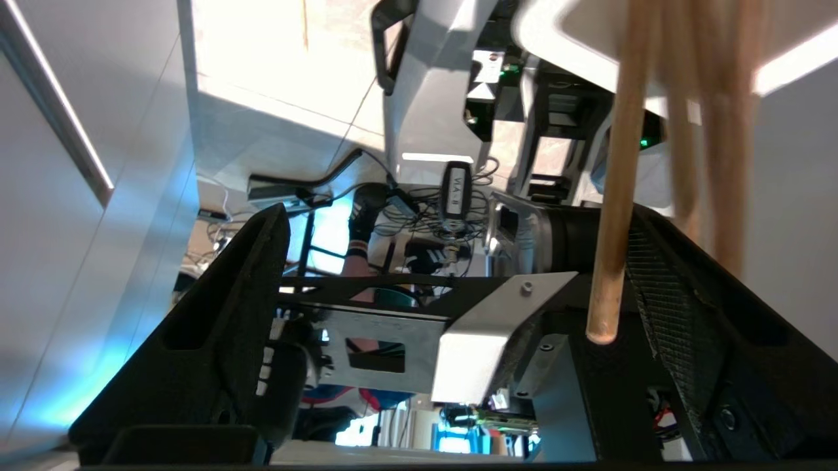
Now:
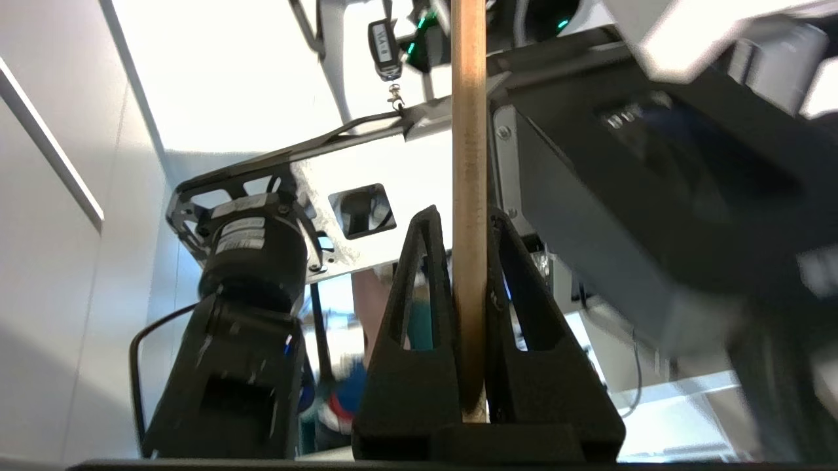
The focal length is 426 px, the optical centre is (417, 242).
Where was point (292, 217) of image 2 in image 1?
[304, 349]
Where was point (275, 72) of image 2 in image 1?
[334, 58]
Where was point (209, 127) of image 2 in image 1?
[250, 87]
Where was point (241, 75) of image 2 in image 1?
[299, 51]
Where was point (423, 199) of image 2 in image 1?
[444, 367]
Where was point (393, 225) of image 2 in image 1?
[400, 371]
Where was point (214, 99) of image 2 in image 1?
[263, 64]
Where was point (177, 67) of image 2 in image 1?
[234, 23]
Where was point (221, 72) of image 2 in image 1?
[278, 42]
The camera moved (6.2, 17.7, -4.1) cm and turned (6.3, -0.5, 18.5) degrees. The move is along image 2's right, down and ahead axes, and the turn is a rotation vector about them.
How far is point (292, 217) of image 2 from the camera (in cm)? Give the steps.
In image 1: (304, 349)
Lens distortion: small
Without the rotation = (304, 349) rotated by (-6.3, 0.5, -18.5) degrees = (352, 431)
Shift in y = 431 − 217 = 214 px
Pixels from centre = 431 − 242 = 189 px
Depth = (focal length × move down − pixels from centre × move ahead) / shift = (426 × 17.7 − 189 × (-4.1)) / 214 = (7540.2 − (-774.9)) / 214 = 8315.1 / 214 = 38.9 cm
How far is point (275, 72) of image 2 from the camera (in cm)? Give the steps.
In image 1: (334, 58)
Lens distortion: small
Without the rotation = (334, 58) rotated by (-6.3, 0.5, -18.5) degrees = (296, 144)
Shift in y = 144 − 72 = 72 px
Pixels from centre = 144 − 242 = -98 px
Depth = (focal length × move down − pixels from centre × move ahead) / shift = (426 × 17.7 − (-98) × (-4.1)) / 72 = (7540.2 − 401.8) / 72 = 7138.4 / 72 = 99.1 cm
